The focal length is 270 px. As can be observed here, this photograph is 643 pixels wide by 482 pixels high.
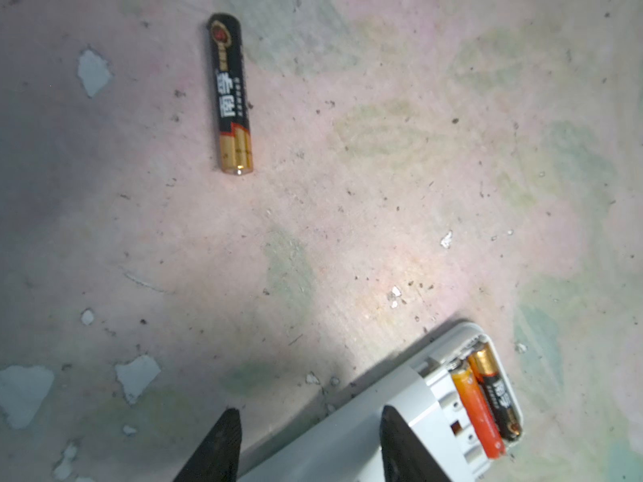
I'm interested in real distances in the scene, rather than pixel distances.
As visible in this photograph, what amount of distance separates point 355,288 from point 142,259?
0.257 feet

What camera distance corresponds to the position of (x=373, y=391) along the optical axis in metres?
0.10

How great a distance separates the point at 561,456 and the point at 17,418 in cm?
23.8

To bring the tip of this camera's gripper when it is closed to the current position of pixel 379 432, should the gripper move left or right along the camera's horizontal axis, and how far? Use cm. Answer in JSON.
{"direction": "right", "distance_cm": 2.7}

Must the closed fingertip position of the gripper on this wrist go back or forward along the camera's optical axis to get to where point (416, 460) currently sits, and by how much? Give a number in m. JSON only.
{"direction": "back", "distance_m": 0.024}

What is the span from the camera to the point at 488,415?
0.11 meters

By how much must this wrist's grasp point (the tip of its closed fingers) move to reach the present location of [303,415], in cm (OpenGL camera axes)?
(-0.1, -0.8, -1.4)

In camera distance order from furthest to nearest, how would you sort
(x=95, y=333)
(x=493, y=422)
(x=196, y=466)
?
(x=493, y=422), (x=95, y=333), (x=196, y=466)

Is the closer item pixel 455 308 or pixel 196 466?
pixel 196 466

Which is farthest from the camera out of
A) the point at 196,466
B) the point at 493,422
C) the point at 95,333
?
the point at 493,422

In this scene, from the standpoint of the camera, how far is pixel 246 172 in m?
0.09

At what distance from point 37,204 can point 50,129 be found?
0.02 metres

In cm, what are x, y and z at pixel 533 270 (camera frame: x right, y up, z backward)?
(9.7, -1.3, -12.9)

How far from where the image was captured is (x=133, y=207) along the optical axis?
0.291ft

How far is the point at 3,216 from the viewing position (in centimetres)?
8.0

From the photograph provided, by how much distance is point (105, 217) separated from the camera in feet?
0.28

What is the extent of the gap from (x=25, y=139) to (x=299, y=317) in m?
0.10

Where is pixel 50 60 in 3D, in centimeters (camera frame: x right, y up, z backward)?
(-8.3, 5.2, -8.3)

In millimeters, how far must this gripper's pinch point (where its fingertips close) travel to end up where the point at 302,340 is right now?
26

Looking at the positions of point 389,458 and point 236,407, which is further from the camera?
point 236,407

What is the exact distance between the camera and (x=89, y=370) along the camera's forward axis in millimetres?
86

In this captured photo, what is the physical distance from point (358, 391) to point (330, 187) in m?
0.08

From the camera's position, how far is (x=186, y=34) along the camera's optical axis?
3.62 inches

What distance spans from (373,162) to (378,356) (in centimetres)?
7.4

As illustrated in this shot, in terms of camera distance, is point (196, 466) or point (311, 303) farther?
point (311, 303)

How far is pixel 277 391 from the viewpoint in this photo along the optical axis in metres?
0.10

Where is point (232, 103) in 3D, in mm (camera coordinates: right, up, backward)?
(-28, 40, -86)
